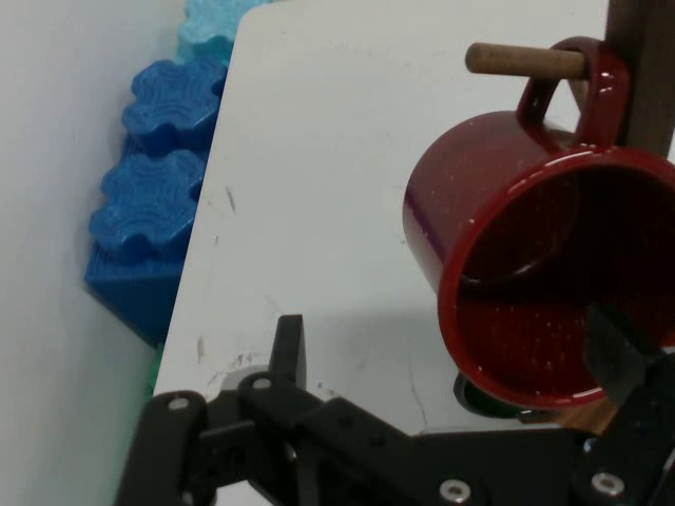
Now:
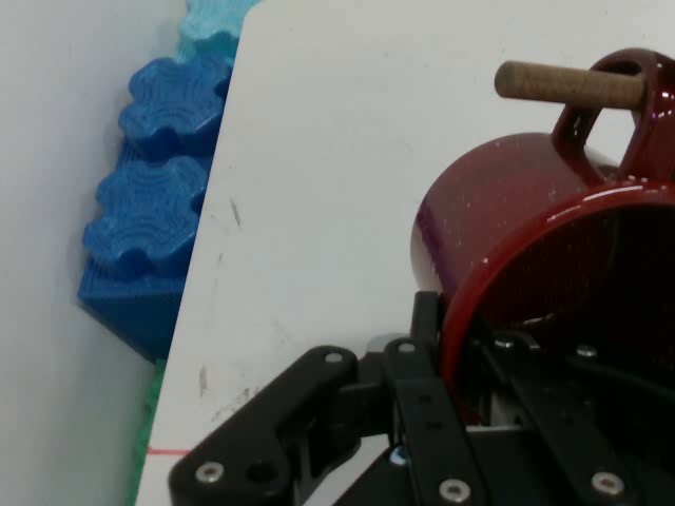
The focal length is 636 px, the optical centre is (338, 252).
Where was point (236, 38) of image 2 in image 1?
[232, 41]
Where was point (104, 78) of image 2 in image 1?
[109, 78]
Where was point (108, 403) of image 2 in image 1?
[111, 381]
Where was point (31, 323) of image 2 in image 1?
[41, 302]
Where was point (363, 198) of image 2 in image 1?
[347, 185]
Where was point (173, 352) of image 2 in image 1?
[173, 324]
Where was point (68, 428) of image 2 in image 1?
[74, 402]
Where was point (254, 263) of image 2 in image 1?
[248, 244]
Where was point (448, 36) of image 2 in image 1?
[427, 38]
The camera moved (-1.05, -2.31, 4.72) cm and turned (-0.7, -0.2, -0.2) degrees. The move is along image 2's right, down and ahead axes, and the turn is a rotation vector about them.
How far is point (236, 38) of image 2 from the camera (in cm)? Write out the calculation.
In image 1: (232, 41)
Lens distortion: small
Without the rotation = (232, 41) rotated by (0.7, 0.2, 0.2) degrees = (235, 32)
Shift in y = 32 - 38 = -6 px, too small to triangulate
Estimated depth ≈ 76.0 cm
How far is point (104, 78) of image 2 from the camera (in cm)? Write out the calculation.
In image 1: (109, 78)
Lens distortion: small
Without the rotation = (109, 78) rotated by (0.7, 0.2, 0.2) degrees = (111, 69)
Shift in y = 69 - 78 = -9 px, too small to triangulate
Estimated depth ≈ 70.1 cm
